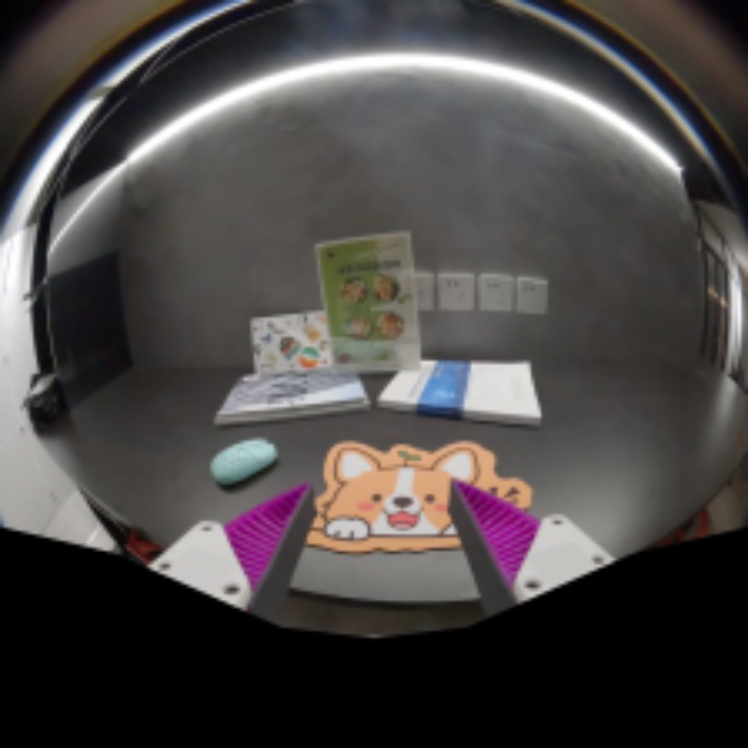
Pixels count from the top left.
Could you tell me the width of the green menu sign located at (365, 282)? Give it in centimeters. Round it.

19 cm

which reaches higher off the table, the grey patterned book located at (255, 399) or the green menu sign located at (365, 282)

the green menu sign

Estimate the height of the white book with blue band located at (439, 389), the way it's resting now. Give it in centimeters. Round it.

3 cm

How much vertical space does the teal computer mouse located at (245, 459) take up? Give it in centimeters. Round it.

4 cm

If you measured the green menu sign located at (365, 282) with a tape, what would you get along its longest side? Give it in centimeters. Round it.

30 cm

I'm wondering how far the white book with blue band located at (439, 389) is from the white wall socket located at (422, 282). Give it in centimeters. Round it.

28 cm

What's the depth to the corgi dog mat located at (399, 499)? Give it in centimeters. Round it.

32 cm

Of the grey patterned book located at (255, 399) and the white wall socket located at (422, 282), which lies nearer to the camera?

the grey patterned book

